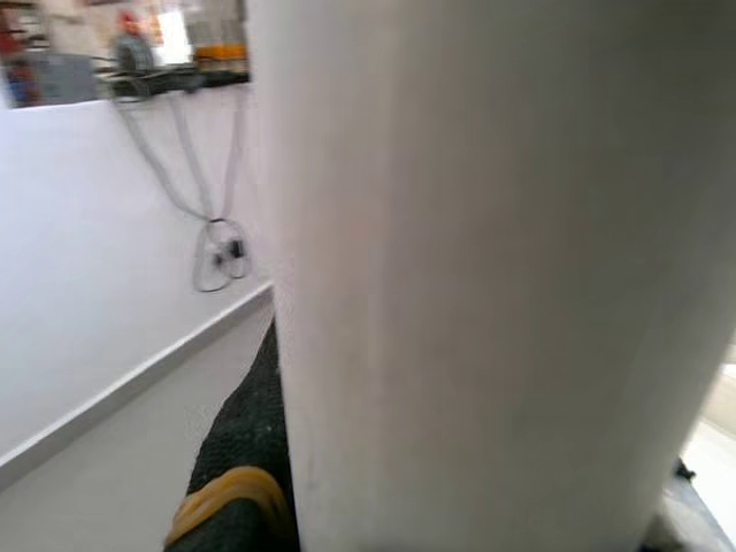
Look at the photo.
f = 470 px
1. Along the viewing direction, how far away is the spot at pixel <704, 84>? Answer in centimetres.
Around 4 cm.
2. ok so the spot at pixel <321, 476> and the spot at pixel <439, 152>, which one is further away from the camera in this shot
The spot at pixel <321, 476>.
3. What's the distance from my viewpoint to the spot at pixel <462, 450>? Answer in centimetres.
Around 5 cm.
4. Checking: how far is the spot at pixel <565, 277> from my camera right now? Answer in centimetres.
Around 4 cm.
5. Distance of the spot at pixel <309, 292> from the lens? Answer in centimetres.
Around 5 cm.
